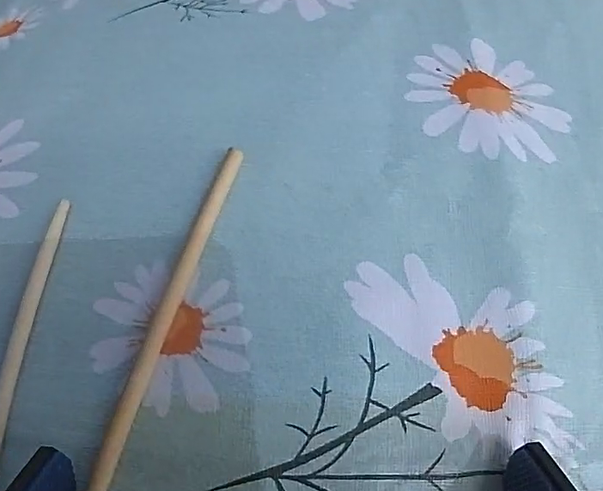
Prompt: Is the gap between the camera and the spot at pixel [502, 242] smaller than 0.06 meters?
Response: no

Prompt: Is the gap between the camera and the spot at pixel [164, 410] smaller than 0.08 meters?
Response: no

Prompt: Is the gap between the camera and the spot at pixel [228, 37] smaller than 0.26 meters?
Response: yes

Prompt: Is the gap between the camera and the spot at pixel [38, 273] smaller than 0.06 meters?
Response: no

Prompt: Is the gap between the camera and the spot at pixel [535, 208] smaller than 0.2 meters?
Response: yes

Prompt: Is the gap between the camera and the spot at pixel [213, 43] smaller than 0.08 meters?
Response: no

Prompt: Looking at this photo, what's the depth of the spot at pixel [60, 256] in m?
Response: 0.138 meters

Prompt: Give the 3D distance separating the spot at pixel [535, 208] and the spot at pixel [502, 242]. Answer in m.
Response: 0.018 meters

